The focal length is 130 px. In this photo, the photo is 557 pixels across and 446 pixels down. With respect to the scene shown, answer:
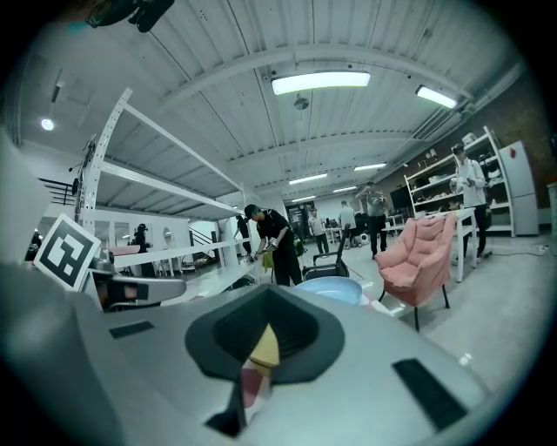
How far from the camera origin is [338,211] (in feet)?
16.301

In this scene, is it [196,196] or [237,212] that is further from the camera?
[237,212]

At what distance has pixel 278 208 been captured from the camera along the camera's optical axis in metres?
5.204

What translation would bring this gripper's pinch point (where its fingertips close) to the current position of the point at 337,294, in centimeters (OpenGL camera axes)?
(23.9, -20.4, -29.6)

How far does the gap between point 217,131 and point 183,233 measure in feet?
10.157

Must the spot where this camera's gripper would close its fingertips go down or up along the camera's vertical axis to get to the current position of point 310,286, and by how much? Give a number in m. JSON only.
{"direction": "down", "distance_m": 0.204}

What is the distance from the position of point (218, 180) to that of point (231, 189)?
15.90 inches

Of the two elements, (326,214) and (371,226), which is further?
(326,214)

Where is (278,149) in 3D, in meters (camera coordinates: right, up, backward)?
(0.161, 1.613, -2.687)

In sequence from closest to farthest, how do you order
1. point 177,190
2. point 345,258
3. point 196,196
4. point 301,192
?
1. point 177,190
2. point 196,196
3. point 345,258
4. point 301,192

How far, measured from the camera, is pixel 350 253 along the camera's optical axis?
333.2 centimetres

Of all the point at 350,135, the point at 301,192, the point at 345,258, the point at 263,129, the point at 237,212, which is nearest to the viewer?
the point at 237,212

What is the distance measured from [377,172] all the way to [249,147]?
4.829m

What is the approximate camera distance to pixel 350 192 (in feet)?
15.965

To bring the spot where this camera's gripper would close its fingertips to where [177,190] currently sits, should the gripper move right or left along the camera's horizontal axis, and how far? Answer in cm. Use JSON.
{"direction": "left", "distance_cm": 65.4}

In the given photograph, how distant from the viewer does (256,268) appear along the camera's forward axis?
6.778 ft

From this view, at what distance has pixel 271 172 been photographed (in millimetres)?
3906

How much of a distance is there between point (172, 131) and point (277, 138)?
6.244 feet

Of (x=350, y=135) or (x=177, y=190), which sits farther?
(x=350, y=135)

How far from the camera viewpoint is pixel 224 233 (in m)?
2.235

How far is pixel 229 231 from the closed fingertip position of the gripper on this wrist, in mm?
2340

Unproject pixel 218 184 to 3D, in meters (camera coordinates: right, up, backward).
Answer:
(-0.737, 0.532, -1.729)

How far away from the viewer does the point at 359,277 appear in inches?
74.50

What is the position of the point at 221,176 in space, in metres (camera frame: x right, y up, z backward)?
(-0.627, 0.573, -1.537)

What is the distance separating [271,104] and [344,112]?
1.376 metres

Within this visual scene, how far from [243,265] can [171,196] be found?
4.743 feet

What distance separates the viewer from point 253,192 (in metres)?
4.675
